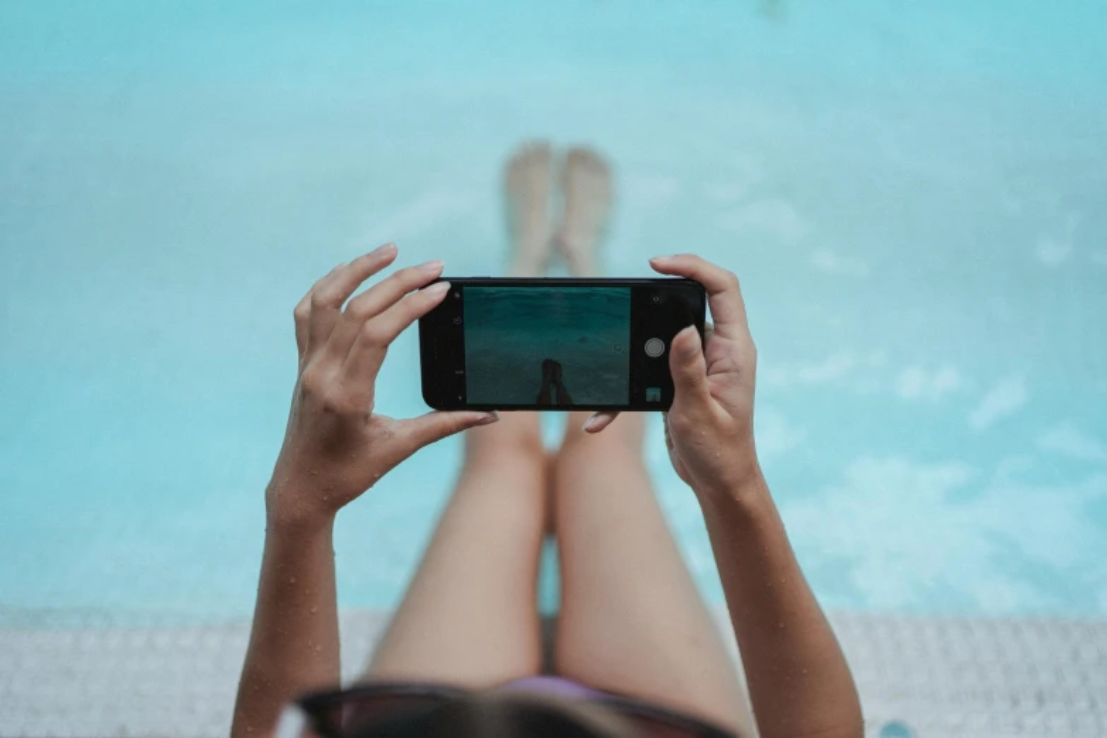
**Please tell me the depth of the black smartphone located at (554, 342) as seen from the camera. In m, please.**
0.822 m

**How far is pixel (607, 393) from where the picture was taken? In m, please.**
0.819 m

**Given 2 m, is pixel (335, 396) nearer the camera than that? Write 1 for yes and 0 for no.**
1

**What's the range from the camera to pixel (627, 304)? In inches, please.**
31.7 in

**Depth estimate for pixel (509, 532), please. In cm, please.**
96.7 cm

